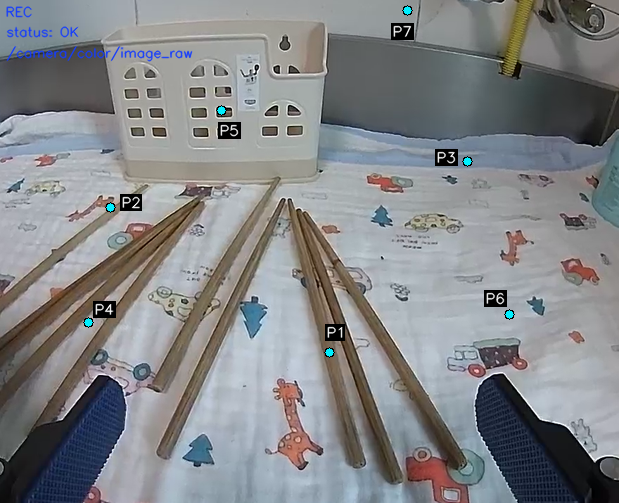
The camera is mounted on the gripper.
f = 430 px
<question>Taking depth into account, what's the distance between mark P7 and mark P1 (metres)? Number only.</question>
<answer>0.399</answer>
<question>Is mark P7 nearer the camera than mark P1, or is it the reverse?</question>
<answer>mark P1</answer>
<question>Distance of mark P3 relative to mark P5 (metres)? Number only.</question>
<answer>0.279</answer>
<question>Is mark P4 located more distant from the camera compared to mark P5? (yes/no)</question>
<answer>No</answer>
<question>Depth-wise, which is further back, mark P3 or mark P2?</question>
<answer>mark P3</answer>
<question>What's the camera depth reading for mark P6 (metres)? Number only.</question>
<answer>0.287</answer>
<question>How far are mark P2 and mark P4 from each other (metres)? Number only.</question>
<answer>0.138</answer>
